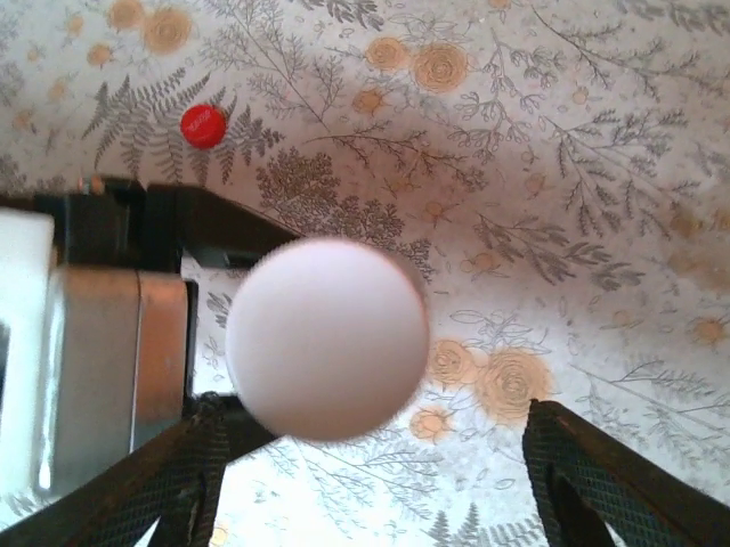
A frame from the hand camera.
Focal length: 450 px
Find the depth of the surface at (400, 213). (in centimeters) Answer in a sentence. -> It's 29.6 centimeters away.
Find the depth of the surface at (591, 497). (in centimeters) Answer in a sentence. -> It's 6.9 centimeters away.
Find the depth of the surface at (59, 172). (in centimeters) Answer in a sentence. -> It's 33.2 centimeters away.
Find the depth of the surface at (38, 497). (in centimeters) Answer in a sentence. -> It's 7.5 centimeters away.
